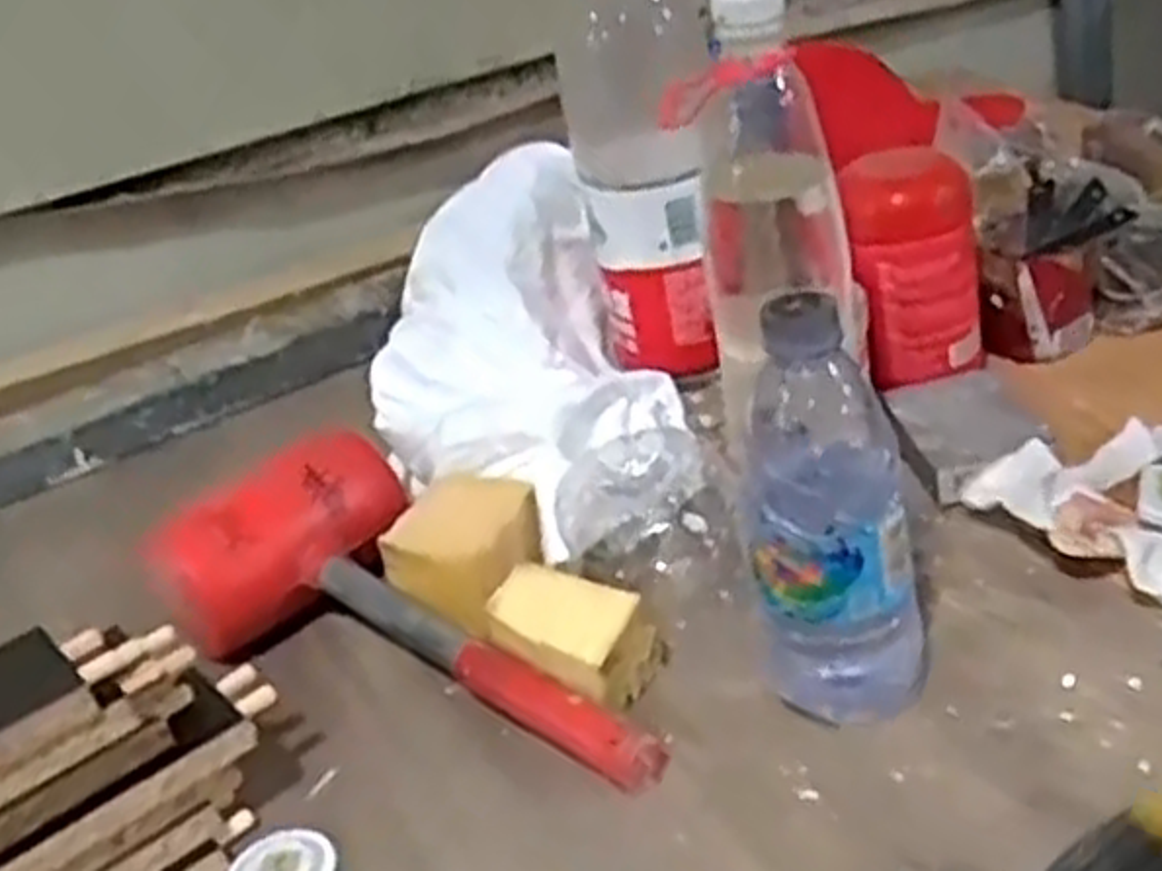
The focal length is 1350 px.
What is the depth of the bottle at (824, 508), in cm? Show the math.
Endpoints: (791, 291), (852, 724)
True size: about 18.7 cm
Size in the image = sqrt((852 - 791)^2 + (724 - 291)^2) = 437 px
Distance from the camera = focal length * true size / size in the image = 1350 * 18.7 / 437 = 57.8 cm
